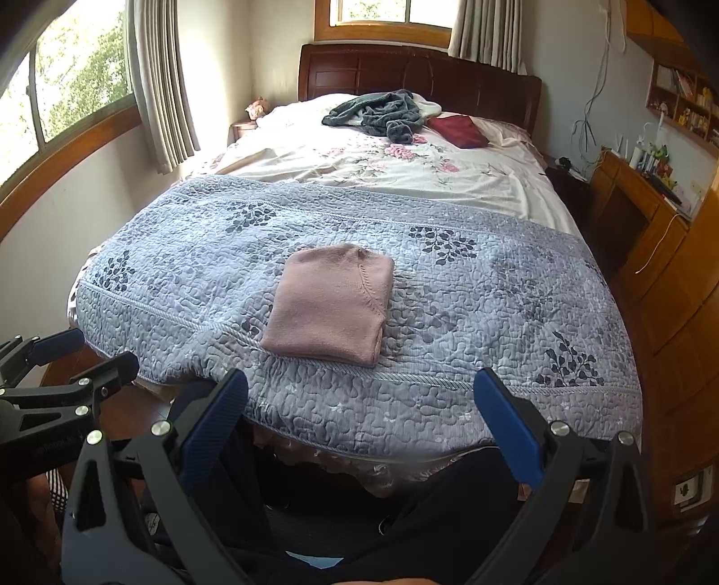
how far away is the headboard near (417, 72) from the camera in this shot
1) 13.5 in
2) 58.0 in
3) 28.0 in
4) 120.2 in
2)
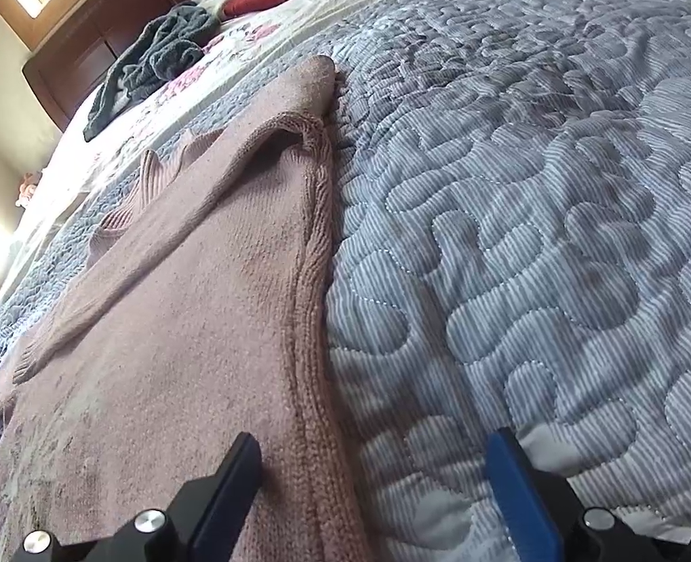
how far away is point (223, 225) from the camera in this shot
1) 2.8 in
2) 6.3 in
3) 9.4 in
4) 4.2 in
3)
